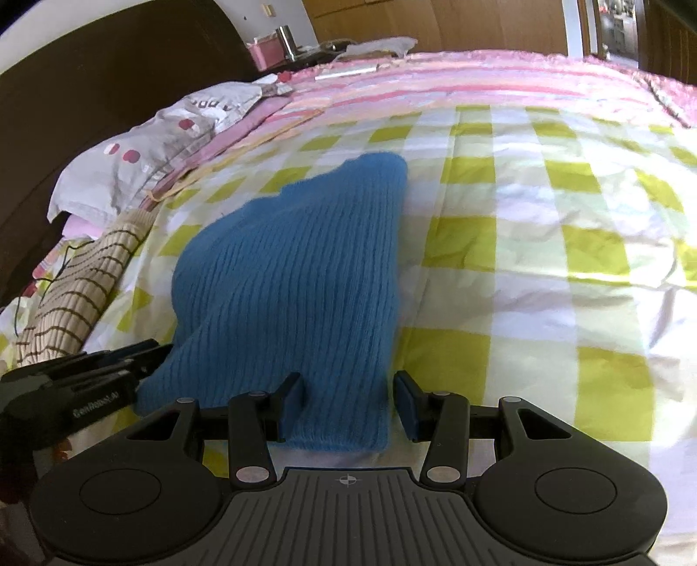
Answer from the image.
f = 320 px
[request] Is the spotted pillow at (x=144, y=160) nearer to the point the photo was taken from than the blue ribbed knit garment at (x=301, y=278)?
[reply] no
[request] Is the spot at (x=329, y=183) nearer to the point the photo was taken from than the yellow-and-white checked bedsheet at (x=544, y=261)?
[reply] no
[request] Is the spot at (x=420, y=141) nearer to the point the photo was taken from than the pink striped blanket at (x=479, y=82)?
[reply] yes
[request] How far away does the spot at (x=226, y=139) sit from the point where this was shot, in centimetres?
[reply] 66.9cm
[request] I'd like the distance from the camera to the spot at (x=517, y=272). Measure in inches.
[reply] 8.2in
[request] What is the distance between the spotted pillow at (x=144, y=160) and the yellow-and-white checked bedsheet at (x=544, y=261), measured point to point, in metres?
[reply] 0.680m
